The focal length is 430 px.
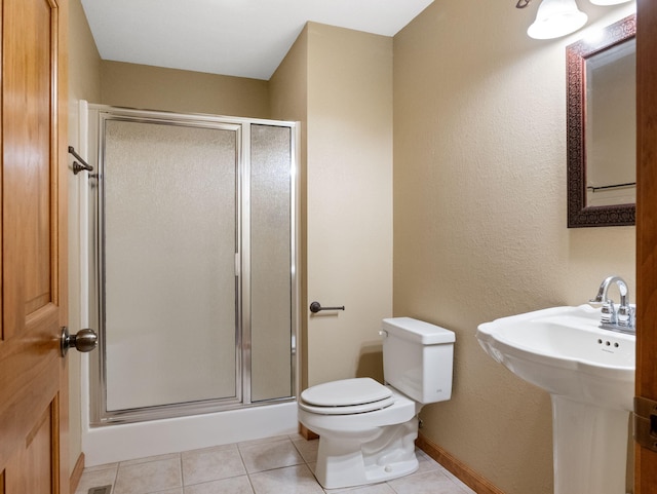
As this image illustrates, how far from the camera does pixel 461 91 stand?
2148 millimetres

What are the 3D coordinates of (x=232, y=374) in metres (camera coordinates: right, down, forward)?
(-0.59, 0.78, 2.64)

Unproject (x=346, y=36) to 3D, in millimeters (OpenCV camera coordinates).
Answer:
(111, -1302, 2662)

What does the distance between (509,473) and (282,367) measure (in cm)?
140

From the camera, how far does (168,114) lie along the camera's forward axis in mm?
2502

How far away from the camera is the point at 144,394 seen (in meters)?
2.47

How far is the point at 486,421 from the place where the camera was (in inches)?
78.7

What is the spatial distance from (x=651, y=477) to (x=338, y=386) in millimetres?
1857

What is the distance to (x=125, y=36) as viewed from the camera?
2.79 metres

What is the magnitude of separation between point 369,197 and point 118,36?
1.93 metres

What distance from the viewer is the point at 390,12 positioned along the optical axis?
2.48 m

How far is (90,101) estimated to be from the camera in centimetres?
269

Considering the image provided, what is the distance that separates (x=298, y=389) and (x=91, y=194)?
5.48ft

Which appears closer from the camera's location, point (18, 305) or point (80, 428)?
point (18, 305)

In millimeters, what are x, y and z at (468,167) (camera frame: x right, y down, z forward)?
(685, -386, 2104)

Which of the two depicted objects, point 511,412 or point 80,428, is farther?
point 80,428

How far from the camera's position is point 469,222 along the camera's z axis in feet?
6.87

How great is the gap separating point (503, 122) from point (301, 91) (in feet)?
4.31

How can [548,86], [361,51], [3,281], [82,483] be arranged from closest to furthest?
[3,281], [548,86], [82,483], [361,51]

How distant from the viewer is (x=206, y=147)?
2.59m

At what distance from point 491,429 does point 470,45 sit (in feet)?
5.95

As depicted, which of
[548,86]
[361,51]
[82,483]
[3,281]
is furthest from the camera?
[361,51]

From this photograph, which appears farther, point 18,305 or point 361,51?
point 361,51
